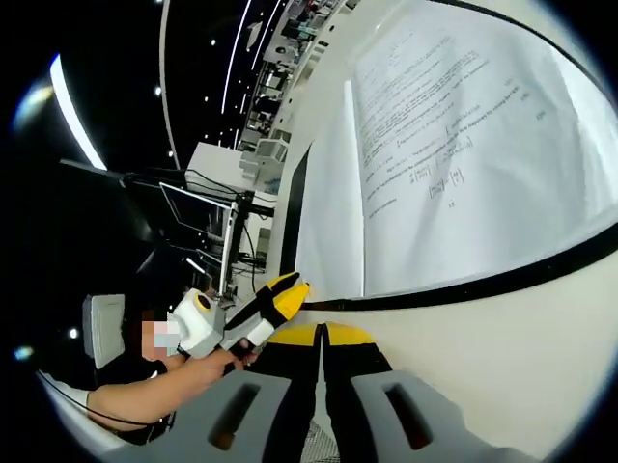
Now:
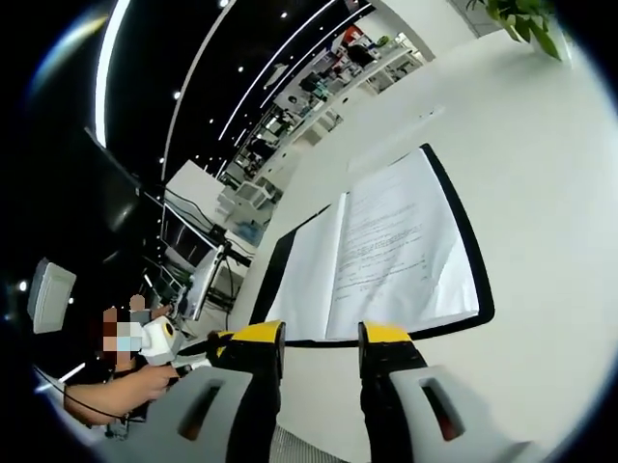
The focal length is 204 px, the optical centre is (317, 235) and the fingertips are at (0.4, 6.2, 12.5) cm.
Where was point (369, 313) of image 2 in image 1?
[442, 221]
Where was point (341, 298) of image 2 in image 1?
[380, 209]
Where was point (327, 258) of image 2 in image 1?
[344, 155]
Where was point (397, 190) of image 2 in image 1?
[415, 37]
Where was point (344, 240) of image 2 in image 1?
[361, 122]
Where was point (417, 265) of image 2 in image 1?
[509, 100]
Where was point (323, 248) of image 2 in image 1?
[337, 145]
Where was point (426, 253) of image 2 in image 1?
[512, 76]
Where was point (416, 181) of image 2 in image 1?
[434, 19]
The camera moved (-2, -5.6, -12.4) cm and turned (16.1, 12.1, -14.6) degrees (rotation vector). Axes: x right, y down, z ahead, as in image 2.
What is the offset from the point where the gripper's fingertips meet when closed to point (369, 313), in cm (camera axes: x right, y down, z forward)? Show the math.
In image 1: (442, 221)
Lens distortion: too large to triangulate
Estimated depth ≈ 21.5 cm
Right of the camera ≈ 5.9 cm
Down from the camera ≈ 8.8 cm
Offset = (right, down, depth) - fingertips = (5.9, 8.8, 21.5) - (0.4, 6.2, 12.5) = (5.5, 2.6, 9.0) cm
Is that point where the fingertips would close? no
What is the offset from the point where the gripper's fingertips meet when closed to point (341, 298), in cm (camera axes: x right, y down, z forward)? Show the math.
In image 1: (380, 209)
Lens distortion: too large to triangulate
Estimated depth ≈ 26.4 cm
Right of the camera ≈ 3.2 cm
Down from the camera ≈ 8.5 cm
Offset = (right, down, depth) - fingertips = (3.2, 8.5, 26.4) - (0.4, 6.2, 12.5) = (2.8, 2.3, 13.9) cm
Is that point where the fingertips would close? no
